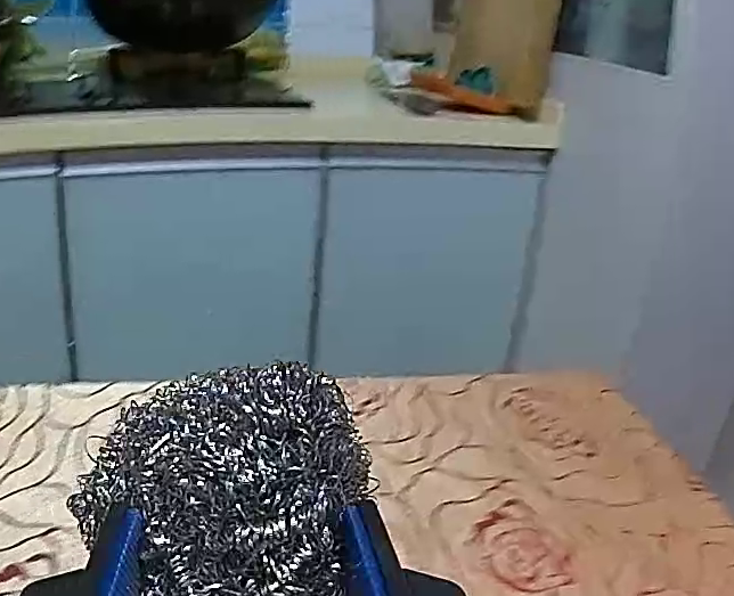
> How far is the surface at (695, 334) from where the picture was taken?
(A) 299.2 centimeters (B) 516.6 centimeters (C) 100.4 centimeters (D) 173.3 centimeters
(C) 100.4 centimeters
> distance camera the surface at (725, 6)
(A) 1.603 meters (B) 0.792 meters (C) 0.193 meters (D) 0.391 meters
(B) 0.792 meters
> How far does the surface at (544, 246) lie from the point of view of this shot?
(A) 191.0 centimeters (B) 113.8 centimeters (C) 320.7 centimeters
(B) 113.8 centimeters
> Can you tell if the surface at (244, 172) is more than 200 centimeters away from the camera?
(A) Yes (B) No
(B) No
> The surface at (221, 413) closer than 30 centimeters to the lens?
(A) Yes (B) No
(A) Yes
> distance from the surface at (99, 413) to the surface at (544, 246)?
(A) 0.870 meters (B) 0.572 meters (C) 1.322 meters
(A) 0.870 meters
